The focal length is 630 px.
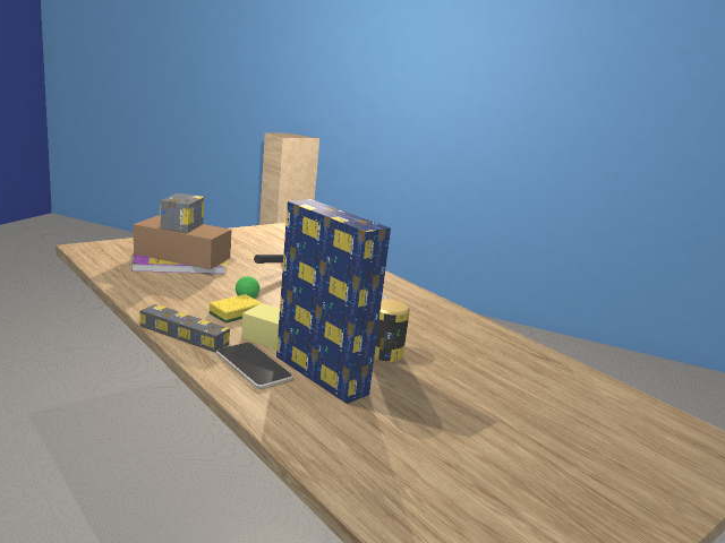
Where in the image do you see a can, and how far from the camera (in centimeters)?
(391,330), 123.1 centimeters

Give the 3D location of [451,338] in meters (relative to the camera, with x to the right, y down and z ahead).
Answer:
(0.197, 0.149, 1.402)

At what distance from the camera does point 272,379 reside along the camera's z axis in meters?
1.128

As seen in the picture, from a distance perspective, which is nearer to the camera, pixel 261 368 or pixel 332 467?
pixel 332 467

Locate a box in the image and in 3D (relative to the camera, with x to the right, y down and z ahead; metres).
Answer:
(182,244), at (-0.454, -0.067, 1.591)

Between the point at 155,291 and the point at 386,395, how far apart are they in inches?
25.55

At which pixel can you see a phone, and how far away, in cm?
(254, 365), 116.8 cm

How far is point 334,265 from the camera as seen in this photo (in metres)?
1.060

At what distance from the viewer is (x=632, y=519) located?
0.888 meters

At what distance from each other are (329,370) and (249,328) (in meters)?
0.238

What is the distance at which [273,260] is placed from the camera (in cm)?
160.7

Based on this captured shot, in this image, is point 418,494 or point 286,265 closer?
point 418,494

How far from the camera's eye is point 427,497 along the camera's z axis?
88.4 cm

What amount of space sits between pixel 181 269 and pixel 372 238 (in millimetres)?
766

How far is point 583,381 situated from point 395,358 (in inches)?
15.05

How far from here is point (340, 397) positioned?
1.103 m

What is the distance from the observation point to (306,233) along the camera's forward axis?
1.101 metres

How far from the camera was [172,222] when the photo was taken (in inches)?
62.50

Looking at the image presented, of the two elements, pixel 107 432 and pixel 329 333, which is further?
pixel 107 432

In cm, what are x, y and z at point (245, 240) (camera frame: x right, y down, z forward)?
(-35.8, -9.5, 192.3)
